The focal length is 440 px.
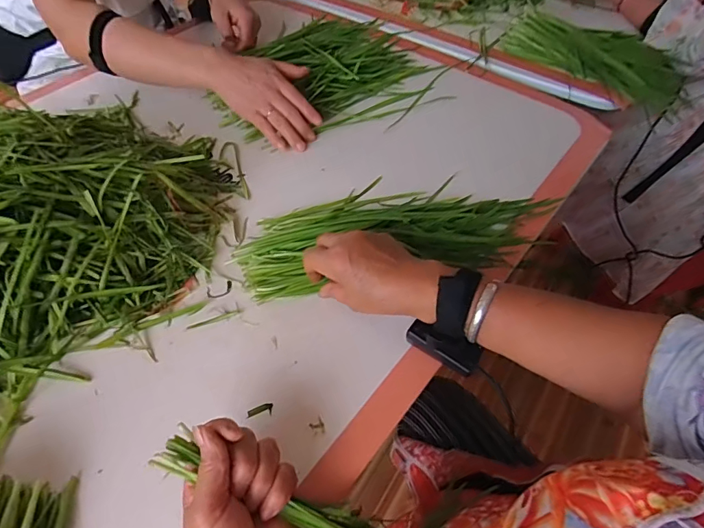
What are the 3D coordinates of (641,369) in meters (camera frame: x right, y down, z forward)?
(0.204, 0.074, 0.305)

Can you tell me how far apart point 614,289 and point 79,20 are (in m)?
1.289

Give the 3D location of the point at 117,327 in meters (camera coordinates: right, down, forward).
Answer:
(-0.240, 0.065, 0.464)

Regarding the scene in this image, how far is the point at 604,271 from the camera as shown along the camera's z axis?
119.4 centimetres

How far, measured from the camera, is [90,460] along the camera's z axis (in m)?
0.389

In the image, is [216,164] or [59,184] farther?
[216,164]

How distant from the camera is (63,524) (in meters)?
0.356

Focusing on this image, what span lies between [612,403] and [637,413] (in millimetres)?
17

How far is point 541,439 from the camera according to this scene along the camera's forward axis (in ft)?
3.631

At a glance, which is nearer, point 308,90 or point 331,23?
point 308,90

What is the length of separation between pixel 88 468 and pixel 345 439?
0.219 m

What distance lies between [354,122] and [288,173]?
0.462 ft

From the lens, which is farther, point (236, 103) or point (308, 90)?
point (308, 90)

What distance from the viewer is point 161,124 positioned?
27.21 inches

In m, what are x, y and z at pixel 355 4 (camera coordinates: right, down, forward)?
(0.008, -0.538, 0.920)

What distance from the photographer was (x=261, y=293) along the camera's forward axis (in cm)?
47.5

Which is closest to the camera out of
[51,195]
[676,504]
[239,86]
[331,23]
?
[676,504]

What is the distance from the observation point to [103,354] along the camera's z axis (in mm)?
449

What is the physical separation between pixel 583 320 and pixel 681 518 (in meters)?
0.158

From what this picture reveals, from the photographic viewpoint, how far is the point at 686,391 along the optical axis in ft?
0.897

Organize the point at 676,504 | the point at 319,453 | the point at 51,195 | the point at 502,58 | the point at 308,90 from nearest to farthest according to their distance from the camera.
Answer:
the point at 676,504 → the point at 319,453 → the point at 51,195 → the point at 308,90 → the point at 502,58

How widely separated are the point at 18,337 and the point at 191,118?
0.398 metres

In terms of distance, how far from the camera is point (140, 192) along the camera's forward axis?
503 mm
